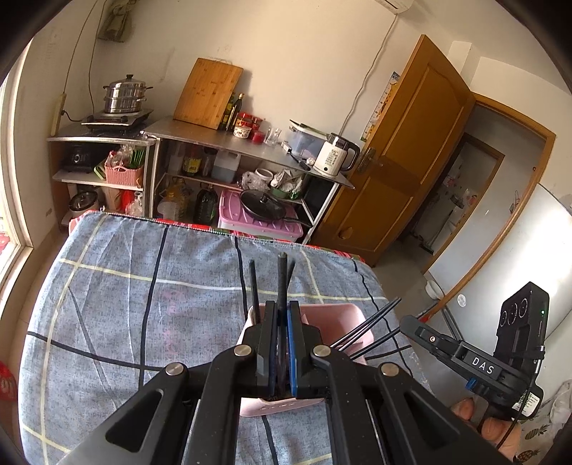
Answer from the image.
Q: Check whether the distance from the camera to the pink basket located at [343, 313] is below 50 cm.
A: yes
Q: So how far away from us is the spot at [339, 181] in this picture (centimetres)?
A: Close to 119.9 cm.
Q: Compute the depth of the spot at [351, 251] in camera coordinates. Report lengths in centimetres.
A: 180.4 cm or so.
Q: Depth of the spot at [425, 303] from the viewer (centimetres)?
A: 204.3 cm, roughly.
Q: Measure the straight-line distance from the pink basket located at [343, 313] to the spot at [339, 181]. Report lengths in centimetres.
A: About 107.5 cm, straight-line.
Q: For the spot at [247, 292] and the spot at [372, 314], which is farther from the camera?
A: The spot at [372, 314] is further away.
